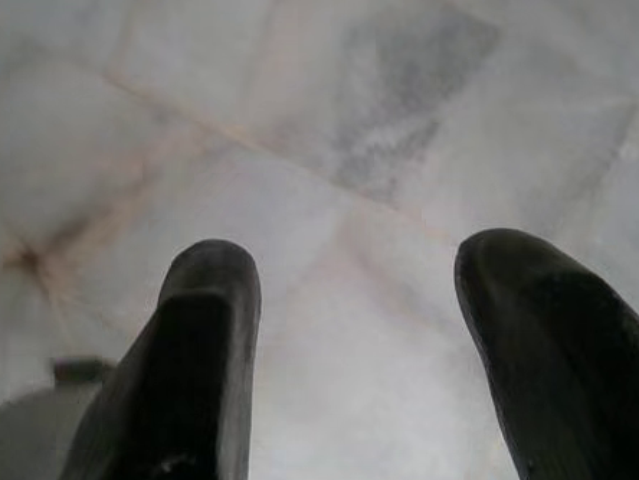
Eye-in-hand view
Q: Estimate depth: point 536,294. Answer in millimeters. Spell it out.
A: Seventy-six millimetres
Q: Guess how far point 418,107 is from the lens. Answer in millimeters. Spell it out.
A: Six hundred seventy-one millimetres
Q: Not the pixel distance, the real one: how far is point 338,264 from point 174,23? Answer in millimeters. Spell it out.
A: Three hundred twenty-seven millimetres
